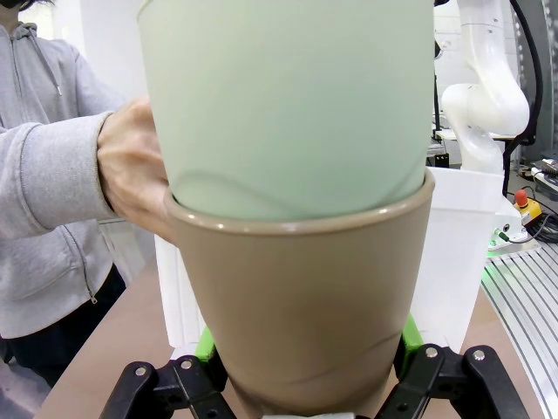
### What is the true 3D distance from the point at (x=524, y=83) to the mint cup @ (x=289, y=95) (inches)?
179.0 inches.

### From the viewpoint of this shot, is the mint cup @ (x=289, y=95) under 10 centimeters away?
Yes.

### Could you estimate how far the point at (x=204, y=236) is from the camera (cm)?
7.2 centimeters.

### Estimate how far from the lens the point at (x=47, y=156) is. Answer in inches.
8.3 inches.

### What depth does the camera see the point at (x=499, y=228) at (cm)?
66.6 centimeters.

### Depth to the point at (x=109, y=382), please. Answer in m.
0.334 meters.

